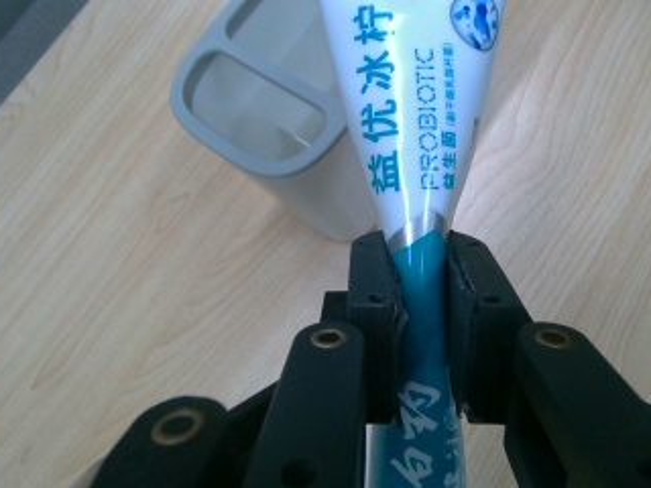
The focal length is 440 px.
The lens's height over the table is 0.251 m.
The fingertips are 0.139 m off the table.
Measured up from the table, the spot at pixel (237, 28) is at 0.109 m.
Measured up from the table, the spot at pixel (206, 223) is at 0.000 m.
